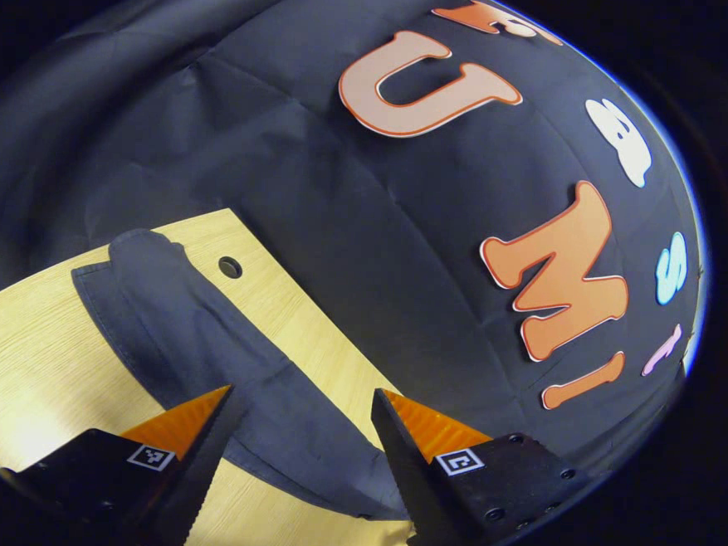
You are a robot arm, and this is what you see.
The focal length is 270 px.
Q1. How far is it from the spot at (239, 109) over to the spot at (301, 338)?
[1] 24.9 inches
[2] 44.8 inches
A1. [1] 24.9 inches

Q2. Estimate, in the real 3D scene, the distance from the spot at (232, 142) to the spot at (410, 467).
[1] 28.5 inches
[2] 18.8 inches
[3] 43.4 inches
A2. [1] 28.5 inches

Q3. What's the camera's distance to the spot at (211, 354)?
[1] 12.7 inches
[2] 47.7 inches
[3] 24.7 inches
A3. [1] 12.7 inches

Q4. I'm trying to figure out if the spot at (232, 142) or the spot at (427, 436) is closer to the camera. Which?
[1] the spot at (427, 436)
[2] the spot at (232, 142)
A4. [1] the spot at (427, 436)

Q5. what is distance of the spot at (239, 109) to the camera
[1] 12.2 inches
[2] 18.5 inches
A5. [2] 18.5 inches

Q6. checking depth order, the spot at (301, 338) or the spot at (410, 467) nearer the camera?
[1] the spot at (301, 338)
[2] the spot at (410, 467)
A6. [2] the spot at (410, 467)

